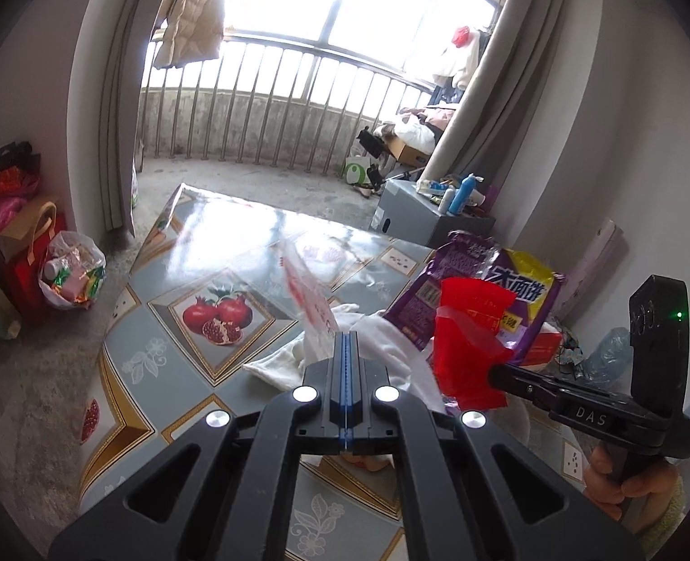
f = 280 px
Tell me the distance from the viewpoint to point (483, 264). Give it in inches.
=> 12.1 inches
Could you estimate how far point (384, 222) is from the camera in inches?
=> 51.4 inches
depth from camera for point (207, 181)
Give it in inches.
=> 63.0 inches
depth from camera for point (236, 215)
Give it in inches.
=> 18.6 inches
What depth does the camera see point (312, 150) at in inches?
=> 84.0 inches
